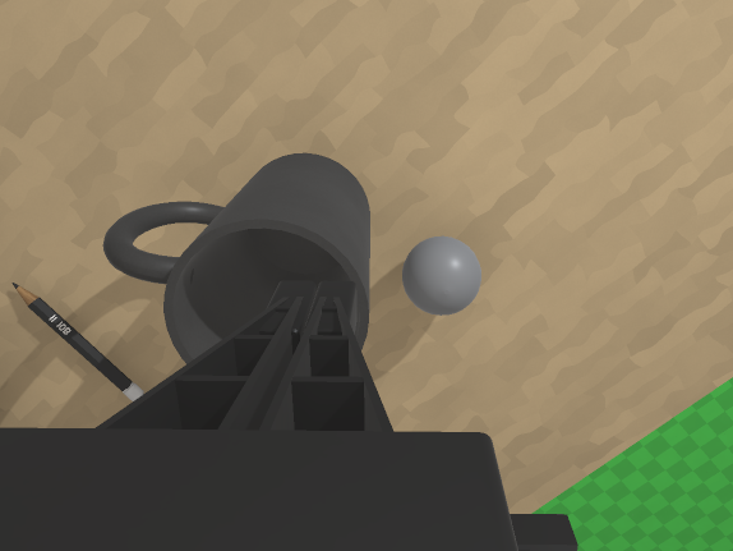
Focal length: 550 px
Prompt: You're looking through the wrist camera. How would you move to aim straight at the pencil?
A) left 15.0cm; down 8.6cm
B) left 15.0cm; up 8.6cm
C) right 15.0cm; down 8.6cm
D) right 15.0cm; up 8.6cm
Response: A

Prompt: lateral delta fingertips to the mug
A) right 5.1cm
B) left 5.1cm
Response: B

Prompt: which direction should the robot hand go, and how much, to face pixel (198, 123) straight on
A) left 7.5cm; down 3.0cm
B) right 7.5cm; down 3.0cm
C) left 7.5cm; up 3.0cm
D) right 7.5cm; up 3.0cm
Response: C

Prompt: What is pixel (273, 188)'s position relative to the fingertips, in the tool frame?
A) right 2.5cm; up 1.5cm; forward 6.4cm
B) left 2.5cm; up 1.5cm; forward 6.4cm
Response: B

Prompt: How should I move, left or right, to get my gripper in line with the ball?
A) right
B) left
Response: A

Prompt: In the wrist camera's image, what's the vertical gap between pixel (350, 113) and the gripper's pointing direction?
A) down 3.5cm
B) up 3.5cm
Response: B

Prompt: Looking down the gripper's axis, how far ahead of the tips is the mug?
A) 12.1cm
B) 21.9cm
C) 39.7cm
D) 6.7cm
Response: A

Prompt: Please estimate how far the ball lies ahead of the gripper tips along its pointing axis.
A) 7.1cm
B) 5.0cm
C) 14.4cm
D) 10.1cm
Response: D

